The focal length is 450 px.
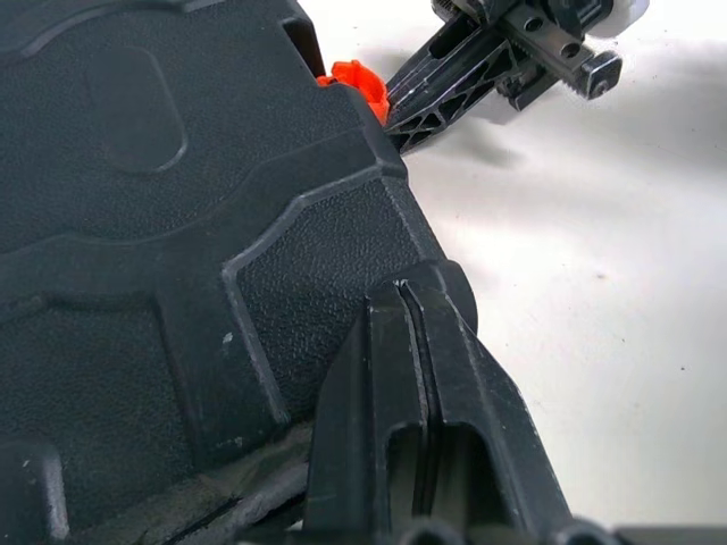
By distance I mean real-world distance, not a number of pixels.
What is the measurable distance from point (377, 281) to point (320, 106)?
56 millimetres

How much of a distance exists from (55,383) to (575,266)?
162mm

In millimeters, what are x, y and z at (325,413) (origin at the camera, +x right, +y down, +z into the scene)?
(-6, 20, 65)

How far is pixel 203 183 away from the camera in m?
0.116

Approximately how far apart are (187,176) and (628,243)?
156 mm

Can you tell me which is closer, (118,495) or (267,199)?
(118,495)

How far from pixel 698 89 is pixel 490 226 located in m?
0.134

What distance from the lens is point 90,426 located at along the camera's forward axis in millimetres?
91

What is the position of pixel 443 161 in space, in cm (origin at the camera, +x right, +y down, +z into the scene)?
(3.2, -4.6, 18.3)

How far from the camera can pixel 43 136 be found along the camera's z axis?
4.78 inches

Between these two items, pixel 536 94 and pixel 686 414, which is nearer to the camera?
pixel 686 414

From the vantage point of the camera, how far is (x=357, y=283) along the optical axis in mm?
105

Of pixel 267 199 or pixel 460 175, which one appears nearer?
pixel 267 199

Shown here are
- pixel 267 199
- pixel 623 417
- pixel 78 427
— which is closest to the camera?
pixel 78 427

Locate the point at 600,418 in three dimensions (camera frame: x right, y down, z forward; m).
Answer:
(0.075, 0.046, 0.140)

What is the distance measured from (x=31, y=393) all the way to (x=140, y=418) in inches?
1.00

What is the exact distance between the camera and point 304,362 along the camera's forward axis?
0.312 feet

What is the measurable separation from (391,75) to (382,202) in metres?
0.133

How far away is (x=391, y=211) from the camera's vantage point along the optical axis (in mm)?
113

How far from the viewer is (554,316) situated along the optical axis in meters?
0.156

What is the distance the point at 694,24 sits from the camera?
8.96 inches

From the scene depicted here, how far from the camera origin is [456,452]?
0.199ft

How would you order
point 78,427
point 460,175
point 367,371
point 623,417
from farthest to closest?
point 460,175 → point 623,417 → point 78,427 → point 367,371
